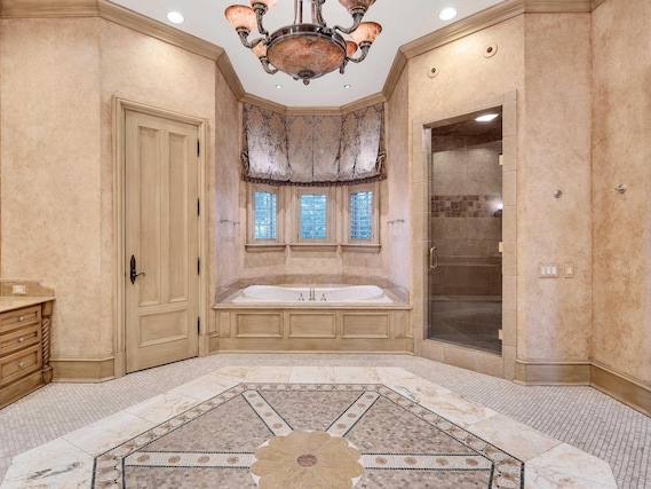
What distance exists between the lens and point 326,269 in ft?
18.1

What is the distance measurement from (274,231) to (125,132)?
256cm

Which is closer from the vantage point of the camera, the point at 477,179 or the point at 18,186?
the point at 18,186

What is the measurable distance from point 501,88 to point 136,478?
13.0ft

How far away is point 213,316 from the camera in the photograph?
3933mm

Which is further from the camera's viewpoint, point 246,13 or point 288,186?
point 288,186

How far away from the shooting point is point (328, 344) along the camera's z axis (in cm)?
400

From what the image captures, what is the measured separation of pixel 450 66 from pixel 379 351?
3.02m

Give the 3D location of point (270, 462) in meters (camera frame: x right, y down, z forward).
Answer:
(-0.31, 1.23, 2.03)

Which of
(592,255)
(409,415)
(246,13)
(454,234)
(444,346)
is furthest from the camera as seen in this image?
(454,234)

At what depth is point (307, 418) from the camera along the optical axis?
2.54 m

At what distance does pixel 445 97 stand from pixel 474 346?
2500 millimetres

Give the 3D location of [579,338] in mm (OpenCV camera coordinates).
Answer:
(2219, 821, 3174)

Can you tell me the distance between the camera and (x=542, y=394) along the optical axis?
3.00 meters

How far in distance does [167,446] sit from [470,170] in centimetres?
486

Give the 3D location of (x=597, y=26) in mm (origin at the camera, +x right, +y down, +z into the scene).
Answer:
(2290, -1829, 3058)

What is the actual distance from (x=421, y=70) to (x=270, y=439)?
3.66 m

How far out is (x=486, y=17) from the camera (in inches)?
129

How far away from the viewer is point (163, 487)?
1.83 metres

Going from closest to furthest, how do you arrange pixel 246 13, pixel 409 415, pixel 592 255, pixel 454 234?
pixel 246 13 < pixel 409 415 < pixel 592 255 < pixel 454 234

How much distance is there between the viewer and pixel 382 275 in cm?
508

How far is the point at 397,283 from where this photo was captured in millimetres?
4589

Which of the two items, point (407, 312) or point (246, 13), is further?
point (407, 312)
